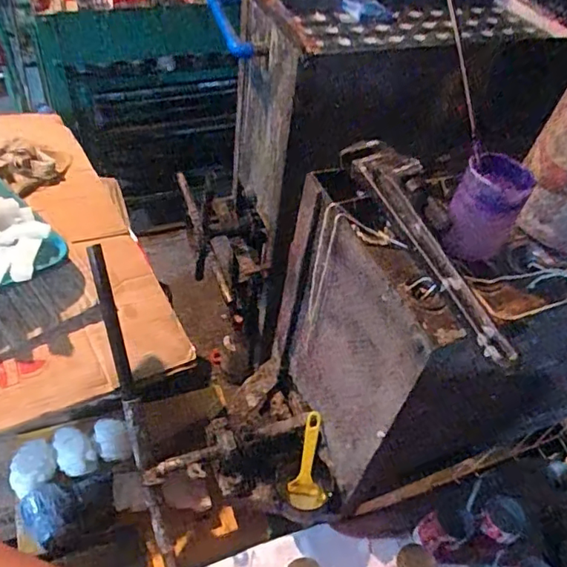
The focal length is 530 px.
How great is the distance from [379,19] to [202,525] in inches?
43.88

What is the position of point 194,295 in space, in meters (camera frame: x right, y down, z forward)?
(-0.297, 0.038, 1.756)

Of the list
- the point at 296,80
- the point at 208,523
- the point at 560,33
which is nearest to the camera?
the point at 208,523

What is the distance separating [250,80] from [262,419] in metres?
0.721

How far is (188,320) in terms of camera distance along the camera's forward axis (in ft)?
5.622

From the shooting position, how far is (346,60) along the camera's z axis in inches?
40.79

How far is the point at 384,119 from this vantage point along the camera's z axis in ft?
4.000

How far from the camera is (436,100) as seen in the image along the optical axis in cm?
124.2

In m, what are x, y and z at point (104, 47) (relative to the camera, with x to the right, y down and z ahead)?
(-0.503, -0.663, 1.481)

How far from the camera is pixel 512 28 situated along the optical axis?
126.2cm

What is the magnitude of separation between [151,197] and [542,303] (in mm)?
1881

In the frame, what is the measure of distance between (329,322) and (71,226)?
42.8cm

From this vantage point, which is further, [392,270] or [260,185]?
[260,185]

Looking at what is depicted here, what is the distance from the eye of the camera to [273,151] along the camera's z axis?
1.171m

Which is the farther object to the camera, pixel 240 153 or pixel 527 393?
pixel 240 153

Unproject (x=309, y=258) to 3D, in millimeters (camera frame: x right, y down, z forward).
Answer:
(32, -30, 637)

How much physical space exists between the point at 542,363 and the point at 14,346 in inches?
25.89

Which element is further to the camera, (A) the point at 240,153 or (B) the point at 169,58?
(B) the point at 169,58

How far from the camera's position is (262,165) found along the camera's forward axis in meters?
1.214

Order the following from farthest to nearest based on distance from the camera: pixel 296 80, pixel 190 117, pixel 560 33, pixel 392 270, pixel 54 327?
pixel 190 117 > pixel 560 33 > pixel 296 80 > pixel 54 327 > pixel 392 270

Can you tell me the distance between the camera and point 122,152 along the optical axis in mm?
2050

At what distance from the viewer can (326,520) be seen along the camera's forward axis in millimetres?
750

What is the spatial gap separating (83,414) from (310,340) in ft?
1.284
